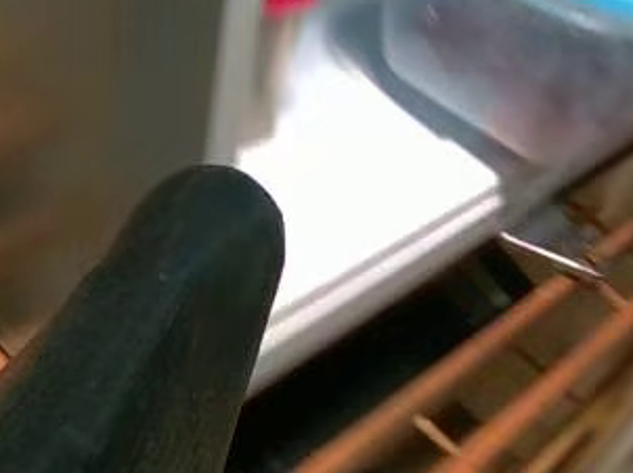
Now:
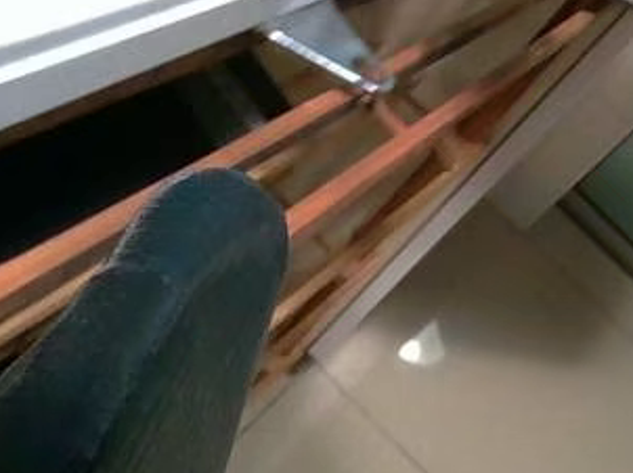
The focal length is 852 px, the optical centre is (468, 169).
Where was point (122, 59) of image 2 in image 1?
[396, 278]
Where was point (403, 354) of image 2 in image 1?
out of view
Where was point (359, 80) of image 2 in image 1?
[581, 262]
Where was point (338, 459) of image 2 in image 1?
out of view
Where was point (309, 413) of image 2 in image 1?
out of view
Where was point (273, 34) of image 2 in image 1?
[506, 234]
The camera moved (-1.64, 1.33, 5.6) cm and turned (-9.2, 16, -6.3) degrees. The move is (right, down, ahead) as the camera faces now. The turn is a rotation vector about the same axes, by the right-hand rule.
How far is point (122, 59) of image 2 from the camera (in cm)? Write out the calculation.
In image 1: (396, 278)
Lens distortion: small
With the camera's turn undone = (396, 278) rotated by (9.2, -16, 6.3) degrees = (140, 120)
Shift in y = 120 - 59 = 61 px
Pixels from centre = 120 - 169 = -49 px
Depth = (focal length * move down - pixels from centre * move ahead) / shift = (852 * 1.33 - (-49) * 5.6) / 61 = (1133.16 - (-274.4)) / 61 = 1407.56 / 61 = 23.1 cm
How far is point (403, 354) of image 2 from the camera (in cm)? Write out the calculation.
In image 1: out of view, so can't triangulate
Depth by eye ≈ 100.2 cm
